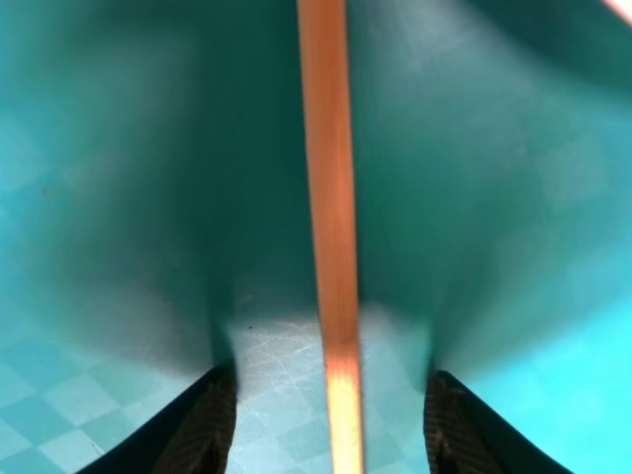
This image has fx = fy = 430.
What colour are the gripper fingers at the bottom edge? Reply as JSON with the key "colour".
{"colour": "black"}
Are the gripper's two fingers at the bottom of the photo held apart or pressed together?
Held apart
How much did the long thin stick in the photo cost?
The photo doesn't show what the stick cost, so I can't tell.
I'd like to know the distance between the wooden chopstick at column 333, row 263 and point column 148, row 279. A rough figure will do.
4 cm
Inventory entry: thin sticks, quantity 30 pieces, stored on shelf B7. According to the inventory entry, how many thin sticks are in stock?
The entry lists 30 pieces.
